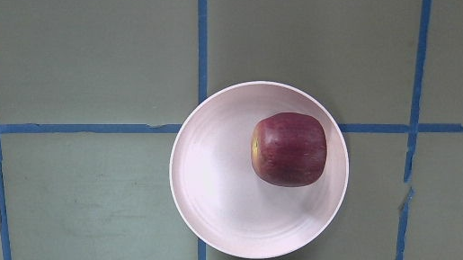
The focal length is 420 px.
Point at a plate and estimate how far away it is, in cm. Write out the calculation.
Location: (245, 217)
Endpoints: (195, 233), (322, 106)
Span in the image = √((322 − 195)² + (233 − 106)²) = 180 px
Real span ≈ 19.6 cm
Depth = focal length × real span / span in the image = 420 × 19.6 / 180 = 45.7 cm
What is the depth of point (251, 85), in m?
0.441
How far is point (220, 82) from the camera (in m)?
0.468
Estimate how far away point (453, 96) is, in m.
0.467
